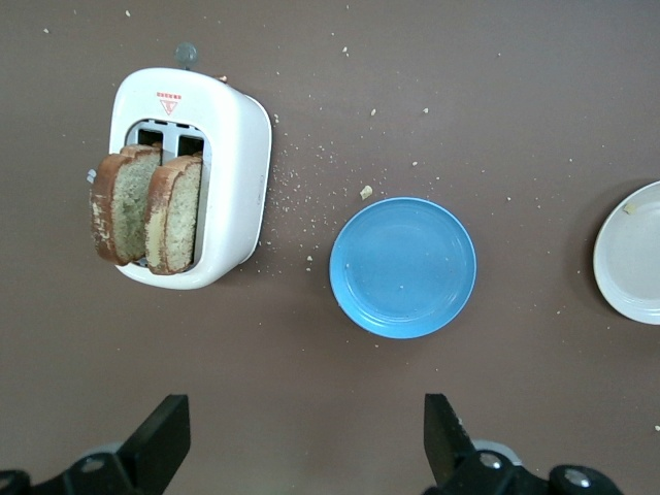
Q1. Let me know if the blue plate at (404, 258) or the bread slice at (172, 198) is nearer to the fingertips.
Options: the blue plate | the bread slice
A1. the bread slice

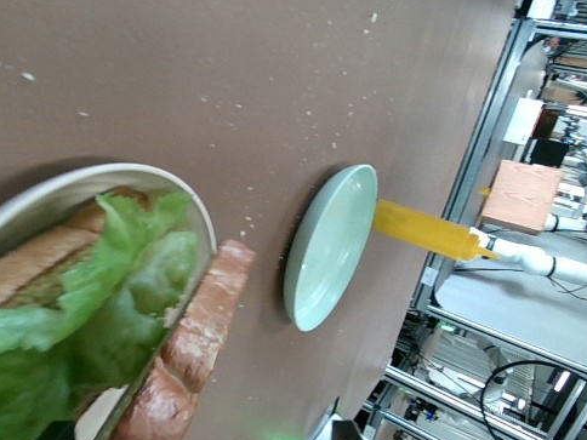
Q2. Let me know if the plate at (334, 229) or the sandwich at (62, 323) is nearer to the fingertips.
Options: the plate | the sandwich
A2. the sandwich

